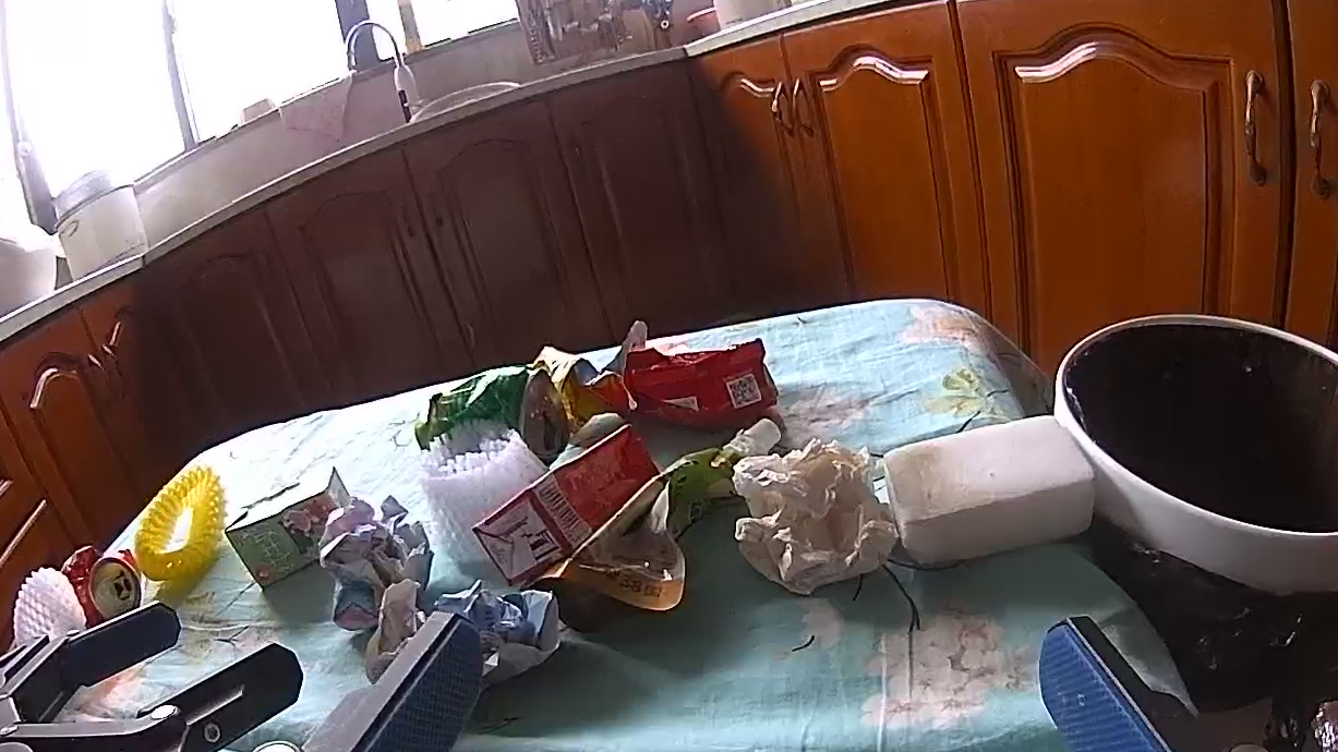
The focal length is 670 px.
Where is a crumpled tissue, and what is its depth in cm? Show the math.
Position in the image: (816, 511)
Opposite edges: (736, 540), (875, 493)
Size in pixels = √((875 − 736)² + (540 − 493)²) = 147 px
True size ≈ 5.6 cm
Depth = focal length × true size ÷ size in pixels = 670 × 5.6 ÷ 147 = 25.5 cm
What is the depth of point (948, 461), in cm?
25.5
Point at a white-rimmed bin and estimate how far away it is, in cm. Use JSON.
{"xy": [1239, 456], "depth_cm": 32.6}
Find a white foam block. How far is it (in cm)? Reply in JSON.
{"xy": [989, 487], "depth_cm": 23.9}
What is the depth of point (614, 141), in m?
1.433
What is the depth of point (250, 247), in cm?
113.0
